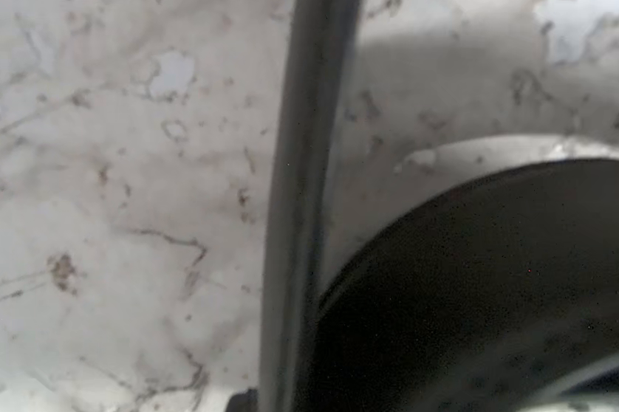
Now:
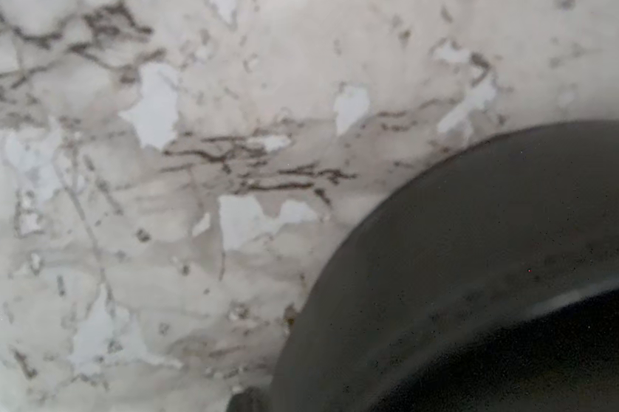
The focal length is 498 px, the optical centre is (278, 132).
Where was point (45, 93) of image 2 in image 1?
out of view
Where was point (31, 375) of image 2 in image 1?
out of view
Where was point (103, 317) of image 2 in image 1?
out of view
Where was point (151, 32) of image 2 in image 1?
out of view
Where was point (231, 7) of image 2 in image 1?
out of view
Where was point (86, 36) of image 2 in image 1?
out of view
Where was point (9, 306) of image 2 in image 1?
out of view
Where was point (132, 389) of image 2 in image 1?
out of view
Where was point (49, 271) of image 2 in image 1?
out of view
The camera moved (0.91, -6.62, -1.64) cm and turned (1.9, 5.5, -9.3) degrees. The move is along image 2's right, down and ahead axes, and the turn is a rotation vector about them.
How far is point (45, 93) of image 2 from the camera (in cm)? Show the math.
Match in image 1: out of view, so can't triangulate
Depth by eye ~ 7.8 cm
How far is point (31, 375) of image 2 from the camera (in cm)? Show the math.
Match in image 1: out of view, so can't triangulate
Depth by eye ~ 9.3 cm
